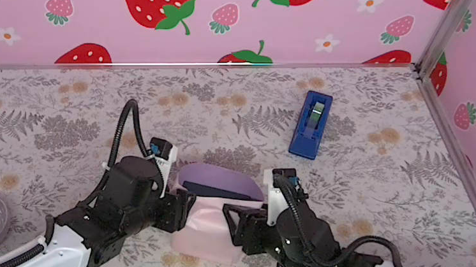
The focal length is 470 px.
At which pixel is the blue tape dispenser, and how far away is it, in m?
(310, 126), 1.045 m
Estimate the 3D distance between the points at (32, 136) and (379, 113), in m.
0.846
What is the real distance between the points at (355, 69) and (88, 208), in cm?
86.5
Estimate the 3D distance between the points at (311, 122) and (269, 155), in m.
0.121
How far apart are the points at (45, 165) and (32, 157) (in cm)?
4.0
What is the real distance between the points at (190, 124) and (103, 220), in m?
0.496
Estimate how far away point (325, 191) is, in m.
1.007
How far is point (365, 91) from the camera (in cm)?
119.4
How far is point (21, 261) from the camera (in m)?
0.514
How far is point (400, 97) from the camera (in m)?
1.185
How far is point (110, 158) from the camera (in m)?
0.656
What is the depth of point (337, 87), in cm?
120.2
